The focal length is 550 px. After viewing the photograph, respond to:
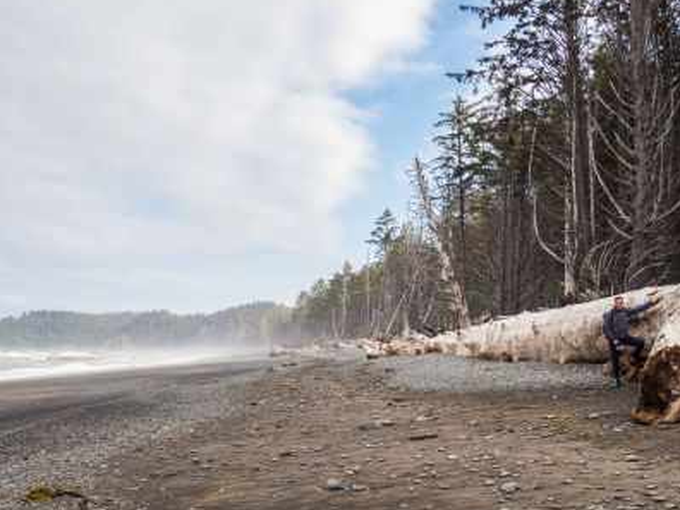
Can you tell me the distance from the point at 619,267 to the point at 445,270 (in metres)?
7.30

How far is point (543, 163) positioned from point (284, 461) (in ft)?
72.3

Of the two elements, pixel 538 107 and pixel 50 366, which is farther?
pixel 50 366

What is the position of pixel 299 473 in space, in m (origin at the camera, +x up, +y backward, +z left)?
(-2.39, -6.06, 0.42)

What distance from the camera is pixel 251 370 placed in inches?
996

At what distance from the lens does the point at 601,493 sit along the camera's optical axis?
14.3 feet

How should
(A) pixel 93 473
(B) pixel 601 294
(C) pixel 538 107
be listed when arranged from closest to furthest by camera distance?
(A) pixel 93 473 < (B) pixel 601 294 < (C) pixel 538 107

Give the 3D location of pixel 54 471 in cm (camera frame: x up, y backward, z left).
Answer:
(-273, -722, 357)

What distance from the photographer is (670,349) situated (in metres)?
6.29

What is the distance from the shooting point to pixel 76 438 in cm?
949

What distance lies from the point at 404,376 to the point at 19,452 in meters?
7.80

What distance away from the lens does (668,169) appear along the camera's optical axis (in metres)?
12.4

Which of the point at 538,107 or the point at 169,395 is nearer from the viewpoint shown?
the point at 169,395

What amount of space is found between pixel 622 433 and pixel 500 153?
2349cm

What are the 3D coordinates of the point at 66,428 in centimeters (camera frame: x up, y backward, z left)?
(-321, -1060, 502)

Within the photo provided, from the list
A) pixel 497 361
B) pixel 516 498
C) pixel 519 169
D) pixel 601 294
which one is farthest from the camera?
pixel 519 169

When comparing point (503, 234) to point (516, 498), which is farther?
point (503, 234)

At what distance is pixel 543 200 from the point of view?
98.2ft

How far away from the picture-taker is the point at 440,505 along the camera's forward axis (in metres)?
4.52

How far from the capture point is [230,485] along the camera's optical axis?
19.4 feet

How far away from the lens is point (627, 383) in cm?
846

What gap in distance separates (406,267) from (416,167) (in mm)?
26854

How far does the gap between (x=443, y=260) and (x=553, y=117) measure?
7.57m
